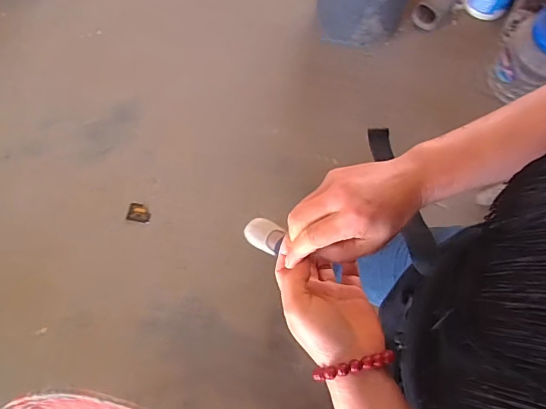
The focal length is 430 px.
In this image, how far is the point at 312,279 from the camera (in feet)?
1.315

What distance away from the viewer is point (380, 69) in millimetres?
1623

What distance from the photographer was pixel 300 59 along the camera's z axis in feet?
5.433

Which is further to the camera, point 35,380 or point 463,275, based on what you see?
point 35,380

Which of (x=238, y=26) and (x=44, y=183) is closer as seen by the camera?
(x=44, y=183)

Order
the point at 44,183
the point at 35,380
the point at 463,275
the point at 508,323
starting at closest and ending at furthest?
the point at 508,323
the point at 463,275
the point at 35,380
the point at 44,183

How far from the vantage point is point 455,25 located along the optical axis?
63.44 inches

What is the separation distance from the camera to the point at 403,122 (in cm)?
158.5

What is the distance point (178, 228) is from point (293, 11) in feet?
3.154

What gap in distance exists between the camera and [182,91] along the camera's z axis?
1.665 metres

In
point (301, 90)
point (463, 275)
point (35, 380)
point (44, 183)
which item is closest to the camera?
point (463, 275)

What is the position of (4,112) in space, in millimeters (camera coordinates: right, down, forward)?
(-1004, -344, 1647)

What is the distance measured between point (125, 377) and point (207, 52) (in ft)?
3.998

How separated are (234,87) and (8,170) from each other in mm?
847

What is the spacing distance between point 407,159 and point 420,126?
1290 mm

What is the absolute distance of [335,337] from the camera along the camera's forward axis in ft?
1.084

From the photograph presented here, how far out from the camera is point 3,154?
63.32 inches

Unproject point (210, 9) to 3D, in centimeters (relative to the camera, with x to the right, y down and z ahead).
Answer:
(-25.7, -80.1, 180.4)

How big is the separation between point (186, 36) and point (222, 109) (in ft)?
1.248

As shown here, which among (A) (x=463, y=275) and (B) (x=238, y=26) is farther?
(B) (x=238, y=26)

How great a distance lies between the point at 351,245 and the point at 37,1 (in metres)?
1.908

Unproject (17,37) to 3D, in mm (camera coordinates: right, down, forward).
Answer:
(-975, -637, 1687)

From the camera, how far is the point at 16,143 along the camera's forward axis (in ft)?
5.417
